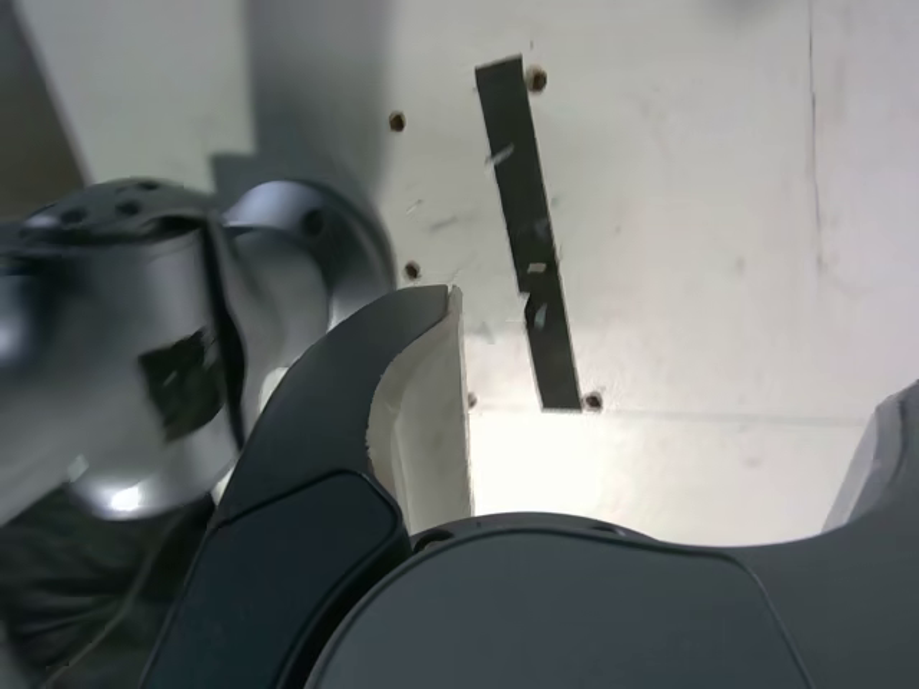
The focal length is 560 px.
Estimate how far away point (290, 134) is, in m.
0.276
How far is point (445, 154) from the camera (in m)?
0.242
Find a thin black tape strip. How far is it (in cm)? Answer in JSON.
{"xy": [503, 89], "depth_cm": 22.0}
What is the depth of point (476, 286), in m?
0.260
